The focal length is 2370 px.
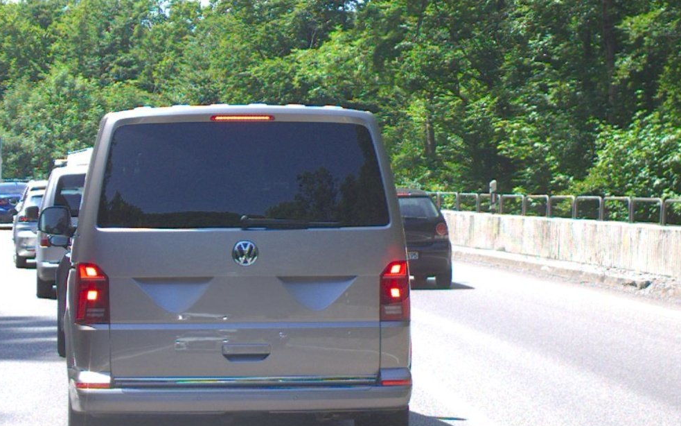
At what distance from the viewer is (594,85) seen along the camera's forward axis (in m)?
57.0

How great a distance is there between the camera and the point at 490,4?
241 feet

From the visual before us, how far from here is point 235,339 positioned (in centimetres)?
1192

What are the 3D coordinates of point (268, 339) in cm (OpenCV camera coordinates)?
(-36, 63, 1193)

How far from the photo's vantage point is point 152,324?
11959 millimetres

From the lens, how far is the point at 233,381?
11953 mm

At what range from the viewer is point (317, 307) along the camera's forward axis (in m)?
11.8

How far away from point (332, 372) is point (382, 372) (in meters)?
0.25

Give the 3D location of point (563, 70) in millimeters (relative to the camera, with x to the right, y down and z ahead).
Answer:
(5426, -3448, 58149)

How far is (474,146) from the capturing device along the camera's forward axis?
255 ft

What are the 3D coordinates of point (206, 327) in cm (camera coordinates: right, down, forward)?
(-67, 57, 1196)

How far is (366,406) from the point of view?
1195 cm

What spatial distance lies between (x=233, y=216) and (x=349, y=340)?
0.85m

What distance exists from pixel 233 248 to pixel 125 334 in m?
0.69

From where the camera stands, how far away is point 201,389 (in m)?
11.9

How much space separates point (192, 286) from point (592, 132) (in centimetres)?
4505
